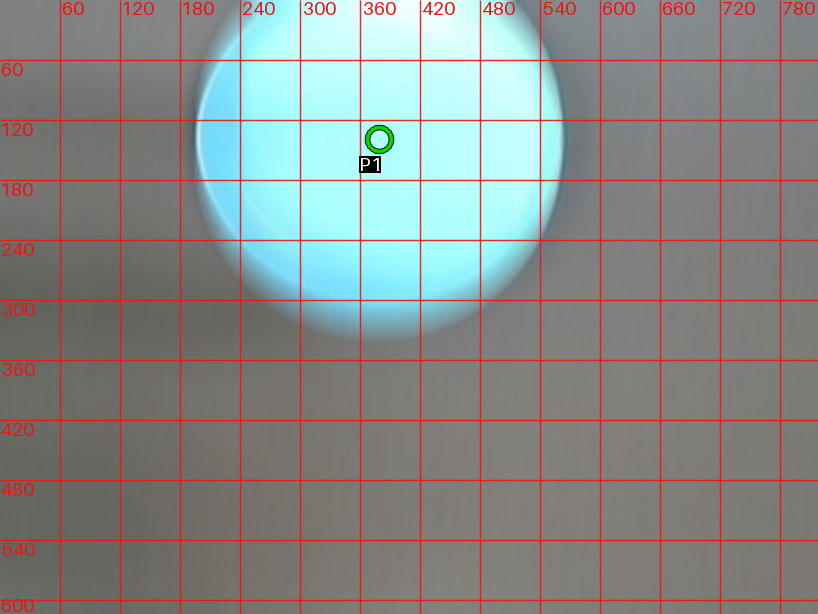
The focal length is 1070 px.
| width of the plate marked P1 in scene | 188 mm. |
